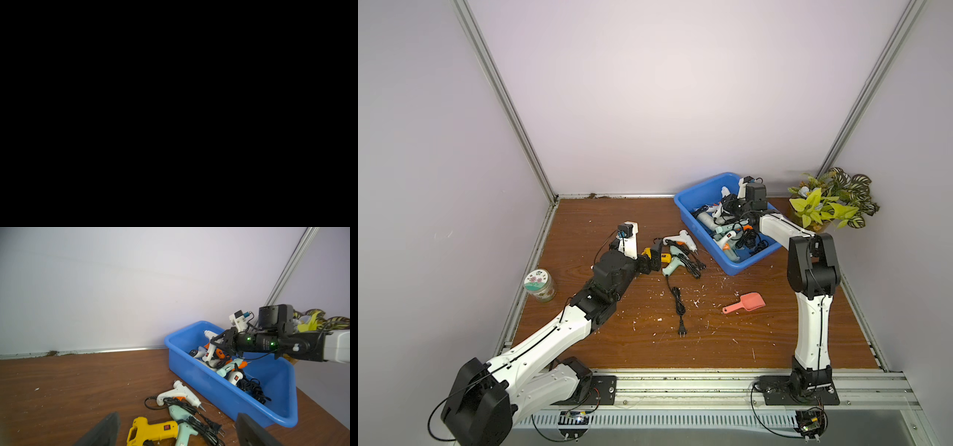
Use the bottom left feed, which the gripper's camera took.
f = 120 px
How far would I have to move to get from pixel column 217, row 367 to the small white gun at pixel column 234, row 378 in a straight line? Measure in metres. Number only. 0.068
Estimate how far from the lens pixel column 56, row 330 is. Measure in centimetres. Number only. 43.8
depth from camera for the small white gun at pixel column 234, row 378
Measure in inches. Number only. 15.2
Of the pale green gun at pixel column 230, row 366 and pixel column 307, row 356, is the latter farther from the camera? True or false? false
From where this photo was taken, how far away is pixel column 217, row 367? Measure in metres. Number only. 0.443
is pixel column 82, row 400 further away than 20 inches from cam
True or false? false
